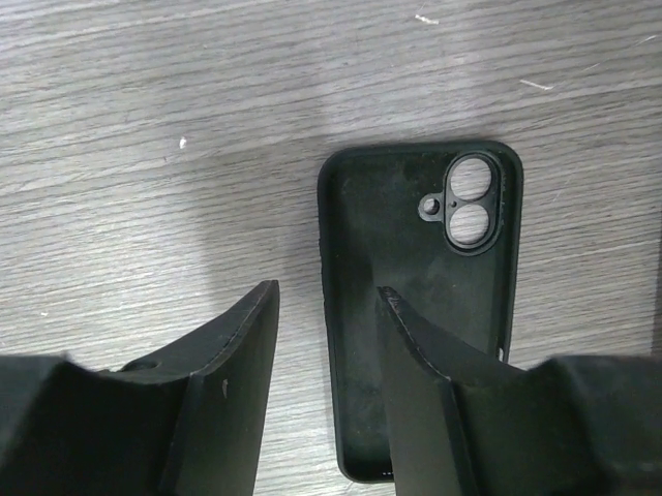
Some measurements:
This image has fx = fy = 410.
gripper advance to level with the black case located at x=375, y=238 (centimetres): 2.2
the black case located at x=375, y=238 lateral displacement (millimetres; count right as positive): +20
